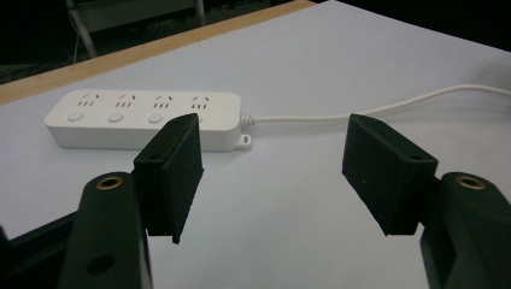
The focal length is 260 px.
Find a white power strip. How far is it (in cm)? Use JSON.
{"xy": [145, 118], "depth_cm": 27.2}
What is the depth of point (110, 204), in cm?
6.4
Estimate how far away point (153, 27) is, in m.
2.27
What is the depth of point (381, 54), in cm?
45.5
